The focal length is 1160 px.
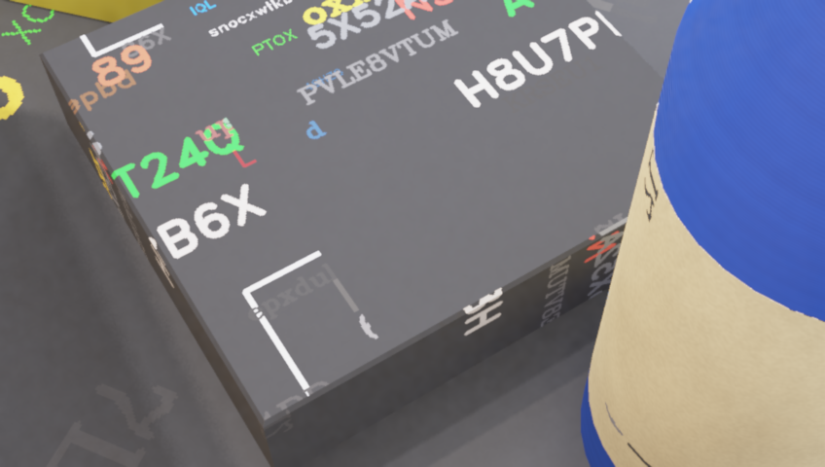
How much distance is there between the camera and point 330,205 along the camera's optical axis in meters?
0.23

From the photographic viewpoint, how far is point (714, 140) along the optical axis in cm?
13.8

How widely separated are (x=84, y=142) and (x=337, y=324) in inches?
3.24

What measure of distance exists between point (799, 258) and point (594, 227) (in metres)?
0.09

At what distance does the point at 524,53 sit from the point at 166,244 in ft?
0.29

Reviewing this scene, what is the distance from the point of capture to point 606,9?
0.980 feet

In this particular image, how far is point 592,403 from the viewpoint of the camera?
8.60 inches

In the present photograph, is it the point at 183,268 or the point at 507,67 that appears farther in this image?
the point at 507,67

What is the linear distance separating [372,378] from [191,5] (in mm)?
101

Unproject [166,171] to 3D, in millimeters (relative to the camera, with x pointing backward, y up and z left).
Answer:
(-239, 13, 51)

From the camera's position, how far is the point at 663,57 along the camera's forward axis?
0.949ft

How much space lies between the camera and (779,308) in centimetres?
14.6

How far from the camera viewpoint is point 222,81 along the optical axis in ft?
0.83

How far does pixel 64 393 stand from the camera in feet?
0.79

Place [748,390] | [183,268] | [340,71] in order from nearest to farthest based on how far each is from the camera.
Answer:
[748,390], [183,268], [340,71]

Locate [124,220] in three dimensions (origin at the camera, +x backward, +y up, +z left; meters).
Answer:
(-0.264, 0.003, 0.066)

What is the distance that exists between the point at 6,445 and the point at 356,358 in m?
0.08

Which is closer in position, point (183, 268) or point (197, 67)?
point (183, 268)

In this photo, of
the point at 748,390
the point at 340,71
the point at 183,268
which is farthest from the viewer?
the point at 340,71

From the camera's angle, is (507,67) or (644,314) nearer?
(644,314)

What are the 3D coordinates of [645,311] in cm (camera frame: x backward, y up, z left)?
(-17.5, -1.2, -3.5)

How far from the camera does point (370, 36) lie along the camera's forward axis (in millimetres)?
259
